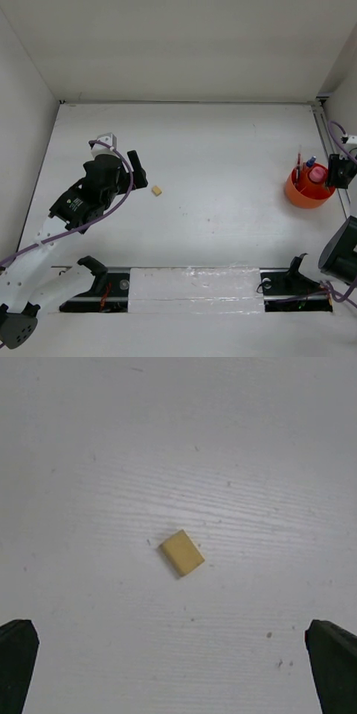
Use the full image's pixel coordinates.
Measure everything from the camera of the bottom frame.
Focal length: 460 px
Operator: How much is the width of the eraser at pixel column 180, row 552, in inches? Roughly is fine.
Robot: Roughly 1 in.
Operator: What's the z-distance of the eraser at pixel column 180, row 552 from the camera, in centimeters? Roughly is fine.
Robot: Around 37 cm.
